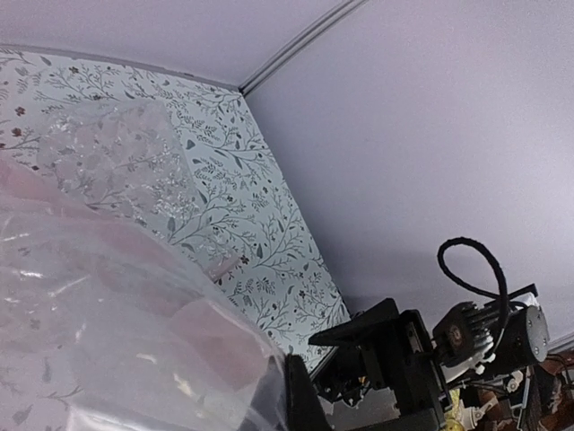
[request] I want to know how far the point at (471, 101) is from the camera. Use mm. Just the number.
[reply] 580
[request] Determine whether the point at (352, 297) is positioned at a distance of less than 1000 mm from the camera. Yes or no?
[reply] Yes.
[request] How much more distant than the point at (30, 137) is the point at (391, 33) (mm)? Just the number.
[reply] 335
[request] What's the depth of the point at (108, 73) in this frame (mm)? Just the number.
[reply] 475
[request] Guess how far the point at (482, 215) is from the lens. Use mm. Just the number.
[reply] 600
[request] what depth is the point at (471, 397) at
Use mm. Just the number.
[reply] 1030
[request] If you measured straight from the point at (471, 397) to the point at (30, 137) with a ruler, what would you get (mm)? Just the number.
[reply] 1686
